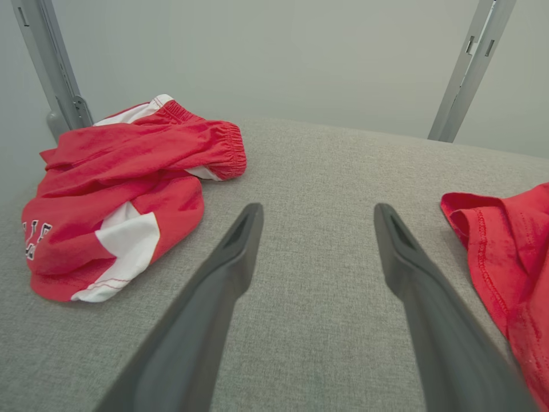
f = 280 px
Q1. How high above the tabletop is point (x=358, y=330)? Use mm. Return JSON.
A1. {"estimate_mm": 0}

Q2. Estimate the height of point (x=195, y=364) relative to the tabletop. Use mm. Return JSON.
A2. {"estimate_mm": 115}

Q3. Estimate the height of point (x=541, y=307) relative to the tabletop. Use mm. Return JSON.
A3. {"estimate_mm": 25}

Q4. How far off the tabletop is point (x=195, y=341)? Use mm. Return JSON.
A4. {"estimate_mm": 116}

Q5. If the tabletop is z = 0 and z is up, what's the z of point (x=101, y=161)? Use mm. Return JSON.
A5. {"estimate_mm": 31}

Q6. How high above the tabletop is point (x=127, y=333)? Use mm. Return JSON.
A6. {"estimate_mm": 0}

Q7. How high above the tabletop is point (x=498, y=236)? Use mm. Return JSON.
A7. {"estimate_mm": 22}

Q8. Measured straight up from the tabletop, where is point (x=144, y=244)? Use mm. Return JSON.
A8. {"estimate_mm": 23}

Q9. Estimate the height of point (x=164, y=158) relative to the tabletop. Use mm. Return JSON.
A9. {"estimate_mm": 37}

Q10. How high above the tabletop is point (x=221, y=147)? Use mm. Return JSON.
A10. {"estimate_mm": 36}

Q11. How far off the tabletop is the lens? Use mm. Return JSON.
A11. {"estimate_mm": 182}

